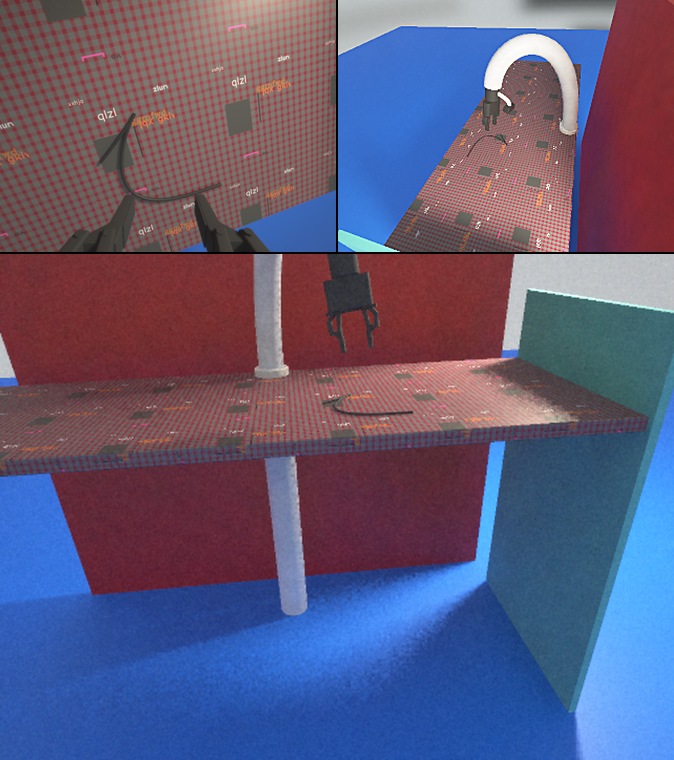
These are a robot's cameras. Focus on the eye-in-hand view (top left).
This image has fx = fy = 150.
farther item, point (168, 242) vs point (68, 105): point (168, 242)
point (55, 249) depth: 9.1 inches
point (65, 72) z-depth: 7.3 inches
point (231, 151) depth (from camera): 10.0 inches
